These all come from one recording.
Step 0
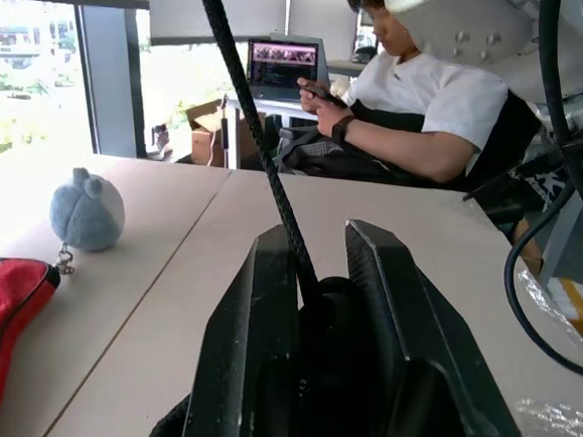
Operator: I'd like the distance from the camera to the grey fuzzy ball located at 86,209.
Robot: about 36.2 centimeters
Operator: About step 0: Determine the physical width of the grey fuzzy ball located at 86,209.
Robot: about 6.9 centimeters
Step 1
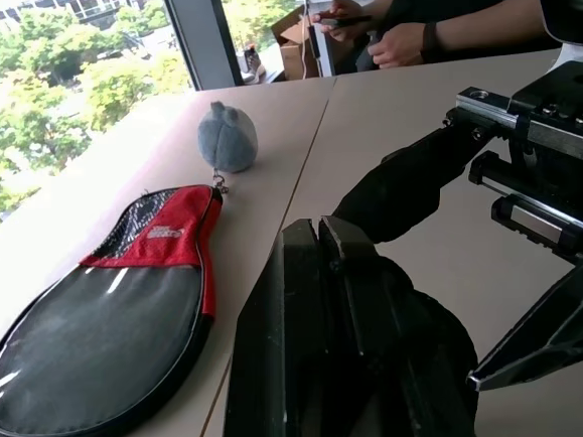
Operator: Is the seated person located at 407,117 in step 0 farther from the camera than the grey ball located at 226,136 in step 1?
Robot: yes
